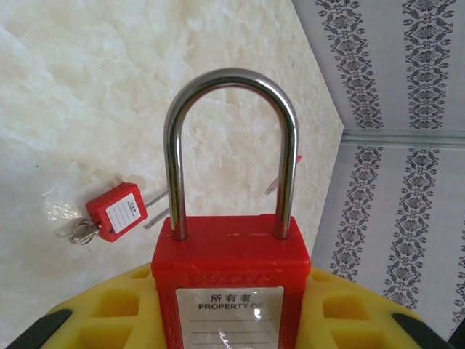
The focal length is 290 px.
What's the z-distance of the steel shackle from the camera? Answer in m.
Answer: 0.060
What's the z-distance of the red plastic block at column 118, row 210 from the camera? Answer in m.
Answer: 0.261
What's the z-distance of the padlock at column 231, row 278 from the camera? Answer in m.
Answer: 0.069
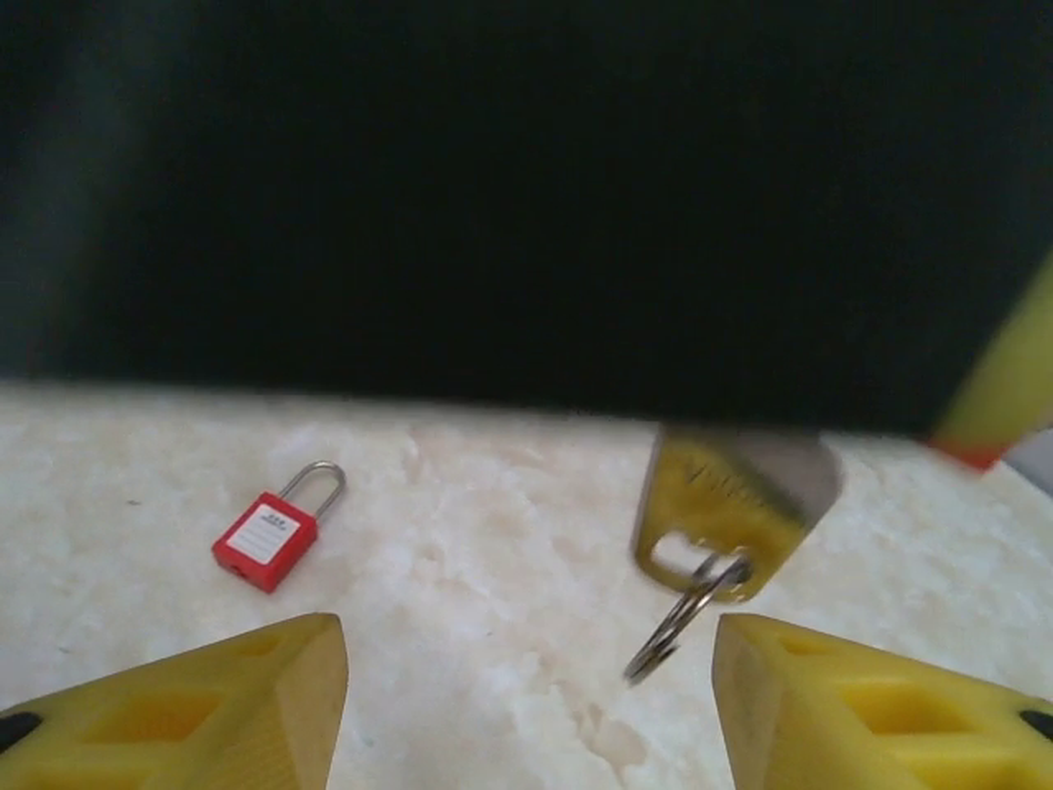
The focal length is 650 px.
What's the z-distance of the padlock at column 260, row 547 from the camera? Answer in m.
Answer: 0.361
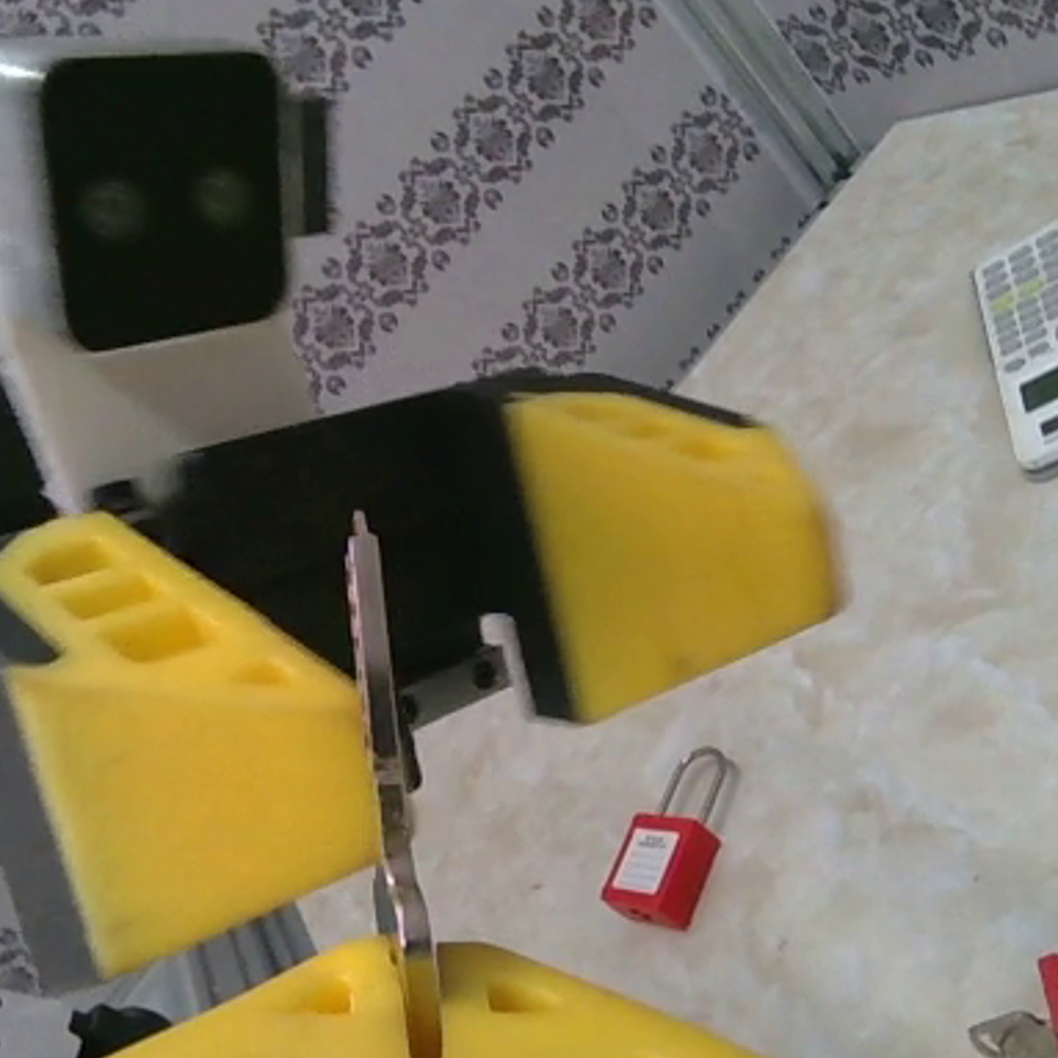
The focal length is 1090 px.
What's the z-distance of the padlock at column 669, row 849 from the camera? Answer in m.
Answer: 0.483
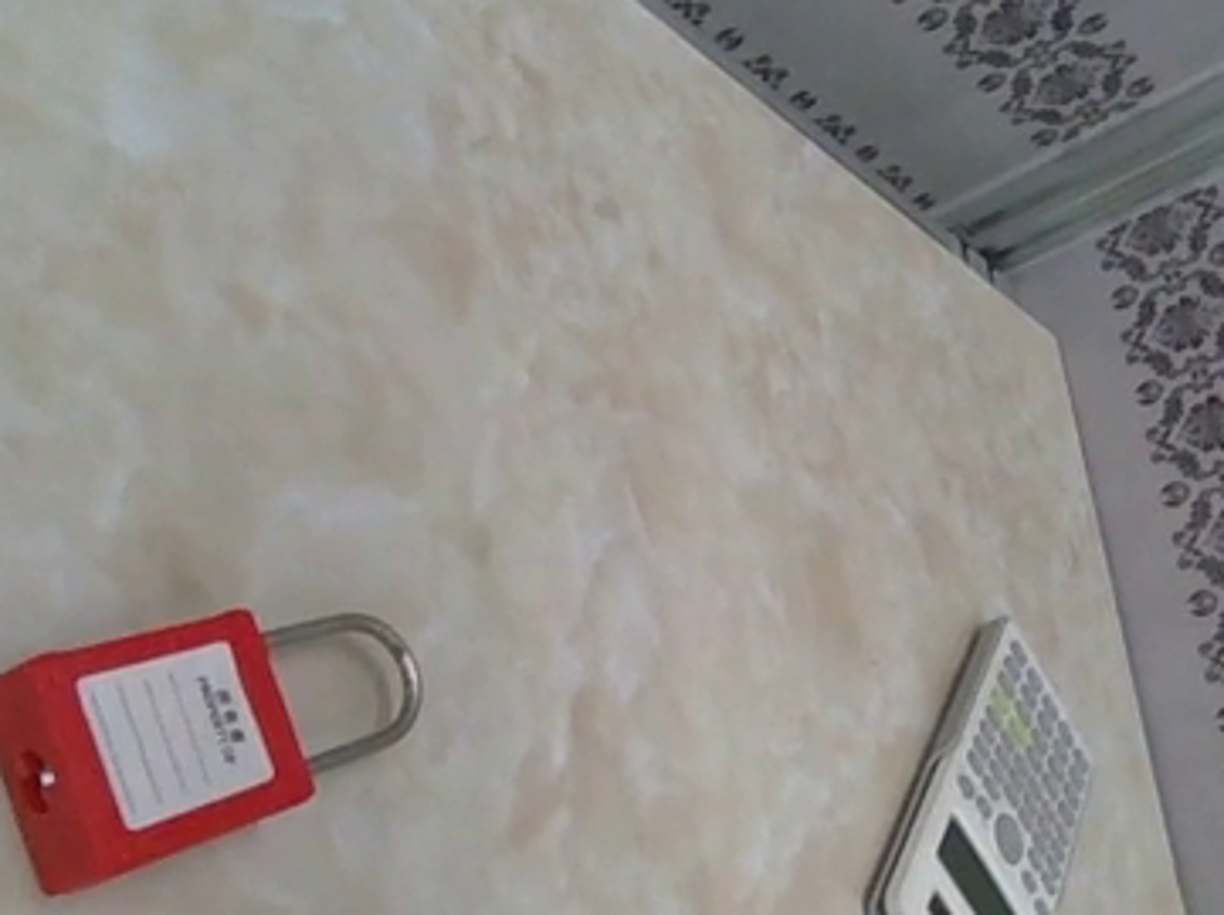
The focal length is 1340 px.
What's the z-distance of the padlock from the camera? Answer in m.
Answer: 0.227
